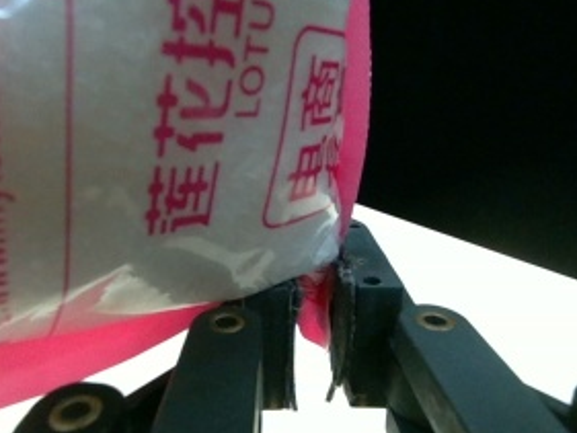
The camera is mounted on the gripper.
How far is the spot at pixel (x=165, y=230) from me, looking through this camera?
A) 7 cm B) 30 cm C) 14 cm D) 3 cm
A
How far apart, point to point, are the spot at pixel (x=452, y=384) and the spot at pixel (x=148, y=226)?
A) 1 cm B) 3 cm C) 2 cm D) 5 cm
D
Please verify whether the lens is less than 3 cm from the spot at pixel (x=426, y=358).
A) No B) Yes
A
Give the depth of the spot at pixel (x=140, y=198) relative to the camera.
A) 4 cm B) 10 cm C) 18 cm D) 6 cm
D
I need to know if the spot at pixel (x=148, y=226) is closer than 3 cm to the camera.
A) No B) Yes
A
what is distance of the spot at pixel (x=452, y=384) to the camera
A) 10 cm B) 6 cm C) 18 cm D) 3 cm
B
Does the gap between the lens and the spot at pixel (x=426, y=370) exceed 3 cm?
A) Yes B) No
A
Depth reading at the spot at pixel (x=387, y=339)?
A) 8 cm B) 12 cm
A
